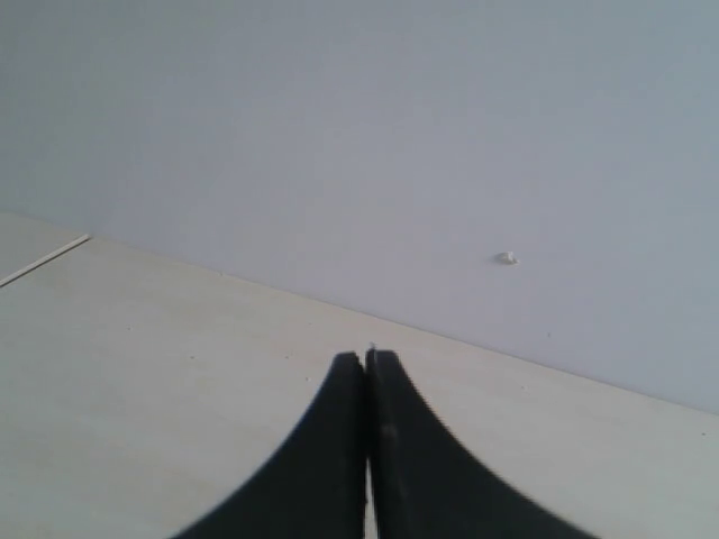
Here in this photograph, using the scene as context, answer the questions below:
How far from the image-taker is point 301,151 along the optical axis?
594 mm

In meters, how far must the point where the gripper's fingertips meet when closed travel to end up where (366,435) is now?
0.023

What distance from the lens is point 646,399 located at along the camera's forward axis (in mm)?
683

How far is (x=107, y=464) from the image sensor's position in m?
0.386

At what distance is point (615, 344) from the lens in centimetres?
64.1

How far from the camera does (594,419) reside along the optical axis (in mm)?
609

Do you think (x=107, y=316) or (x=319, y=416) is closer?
(x=319, y=416)

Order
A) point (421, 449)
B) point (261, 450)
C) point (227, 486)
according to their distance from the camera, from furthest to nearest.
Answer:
point (261, 450), point (227, 486), point (421, 449)

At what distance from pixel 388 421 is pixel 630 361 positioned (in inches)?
25.65

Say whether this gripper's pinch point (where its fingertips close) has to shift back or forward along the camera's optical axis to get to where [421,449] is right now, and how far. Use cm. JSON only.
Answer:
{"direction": "back", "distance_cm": 4.2}

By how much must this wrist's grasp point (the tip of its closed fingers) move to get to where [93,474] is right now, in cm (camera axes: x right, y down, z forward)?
(-17.9, 12.3, 25.6)

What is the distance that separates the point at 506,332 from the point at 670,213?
8.55 inches

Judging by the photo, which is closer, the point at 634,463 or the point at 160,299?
the point at 634,463

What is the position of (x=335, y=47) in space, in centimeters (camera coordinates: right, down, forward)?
(-2.1, -19.1, 53.8)

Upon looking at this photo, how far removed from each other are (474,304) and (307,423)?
58.3 cm

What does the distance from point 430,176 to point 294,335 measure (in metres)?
0.228

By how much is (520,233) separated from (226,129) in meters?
0.336

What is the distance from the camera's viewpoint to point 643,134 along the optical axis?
52.7cm

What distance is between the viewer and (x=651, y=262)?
1.924 feet

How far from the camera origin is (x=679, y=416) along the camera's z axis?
0.665 m

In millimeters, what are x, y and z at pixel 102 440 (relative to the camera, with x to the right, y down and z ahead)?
(-184, 142, 405)

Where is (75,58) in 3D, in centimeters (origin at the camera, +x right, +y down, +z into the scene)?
(-29.7, -19.6, 59.0)

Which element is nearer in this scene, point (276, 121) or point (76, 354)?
point (76, 354)

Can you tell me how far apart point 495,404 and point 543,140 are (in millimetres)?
275

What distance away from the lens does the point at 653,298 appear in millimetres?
606

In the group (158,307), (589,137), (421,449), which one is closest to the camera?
(421,449)

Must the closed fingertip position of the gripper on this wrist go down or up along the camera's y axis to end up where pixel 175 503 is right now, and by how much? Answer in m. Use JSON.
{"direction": "down", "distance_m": 0.140}
